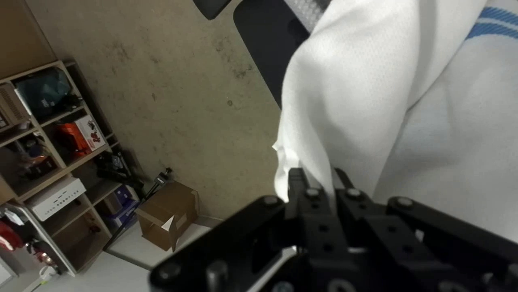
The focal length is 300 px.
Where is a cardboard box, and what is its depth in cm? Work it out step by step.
Position in the image: (170, 199)
Endpoints: (147, 240), (186, 186)
Size in the image = √((186 − 147)² + (240 − 186)²) = 67 px
Actual size ≈ 49.1 cm
Distance from the camera = focal length × actual size ÷ size in the image = 300 × 49.1 ÷ 67 = 219.9 cm
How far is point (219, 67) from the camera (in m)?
1.516
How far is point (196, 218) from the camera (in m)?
2.295
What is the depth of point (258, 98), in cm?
148.2
